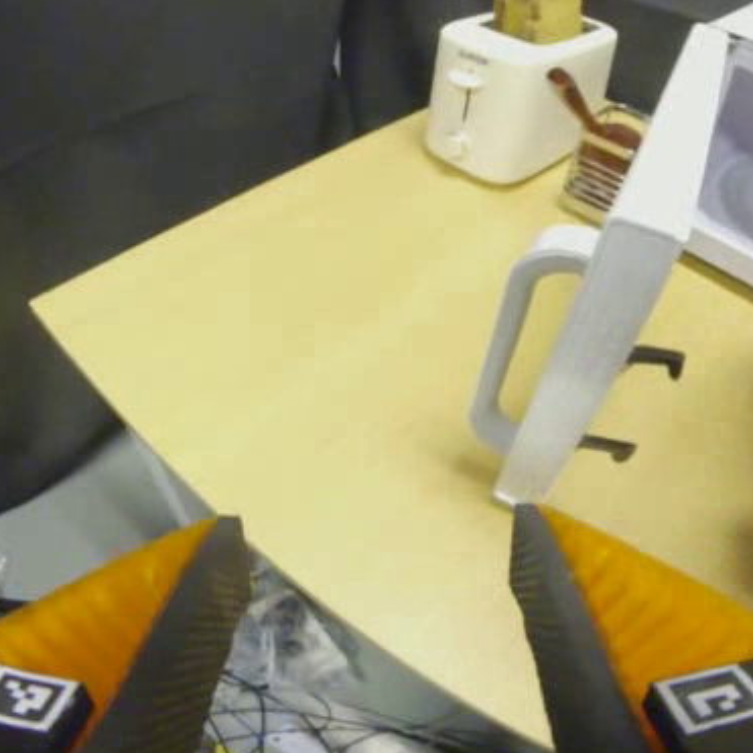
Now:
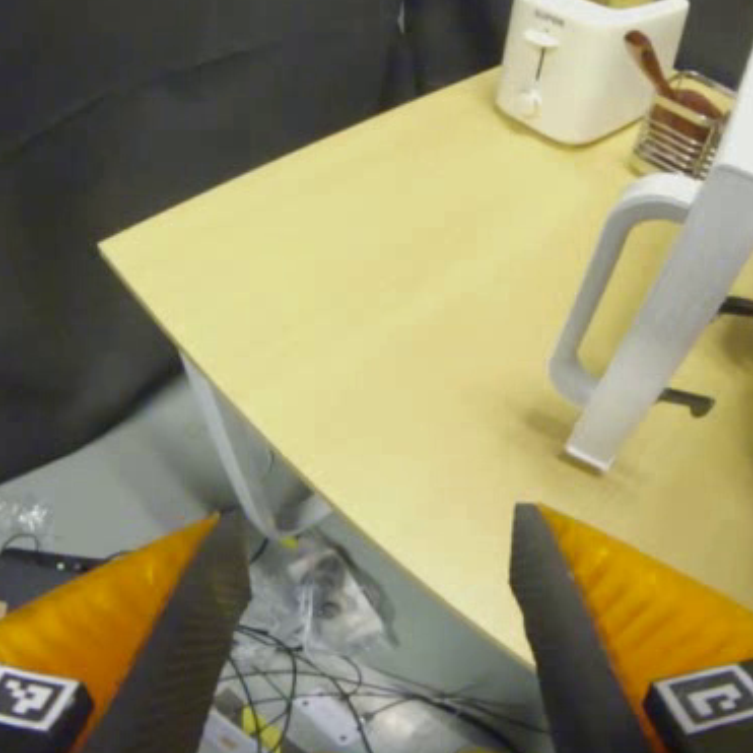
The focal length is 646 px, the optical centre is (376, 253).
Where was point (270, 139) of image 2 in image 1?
[207, 183]
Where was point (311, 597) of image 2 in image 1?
[272, 637]
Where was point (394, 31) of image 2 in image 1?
[330, 73]
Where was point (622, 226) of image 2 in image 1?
[526, 277]
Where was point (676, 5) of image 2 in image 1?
[604, 36]
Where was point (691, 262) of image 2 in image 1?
[598, 308]
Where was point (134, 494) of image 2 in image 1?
[90, 540]
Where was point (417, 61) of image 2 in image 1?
[353, 102]
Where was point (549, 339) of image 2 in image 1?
[469, 388]
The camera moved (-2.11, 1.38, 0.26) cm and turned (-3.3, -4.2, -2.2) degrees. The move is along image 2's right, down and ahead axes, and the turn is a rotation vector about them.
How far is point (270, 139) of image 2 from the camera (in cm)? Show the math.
Same point in image 1: (207, 183)
Lens distortion: too large to triangulate
Estimated depth ≈ 104.7 cm
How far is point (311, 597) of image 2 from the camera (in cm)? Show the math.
Same point in image 1: (272, 637)
Lens distortion: too large to triangulate
Estimated depth ≈ 91.2 cm
